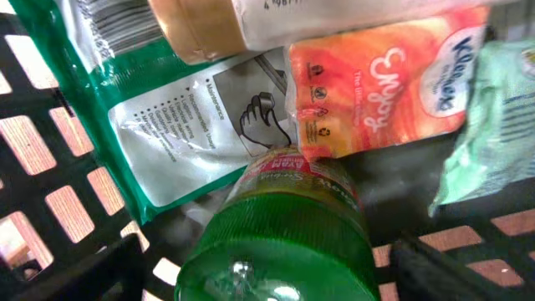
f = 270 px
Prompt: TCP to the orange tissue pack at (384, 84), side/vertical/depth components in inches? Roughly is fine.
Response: 2 to the right; 2 up; 1 forward

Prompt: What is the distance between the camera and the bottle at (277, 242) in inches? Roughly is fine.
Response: 3

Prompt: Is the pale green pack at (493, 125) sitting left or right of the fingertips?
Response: right

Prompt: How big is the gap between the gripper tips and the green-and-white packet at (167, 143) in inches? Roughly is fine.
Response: 3

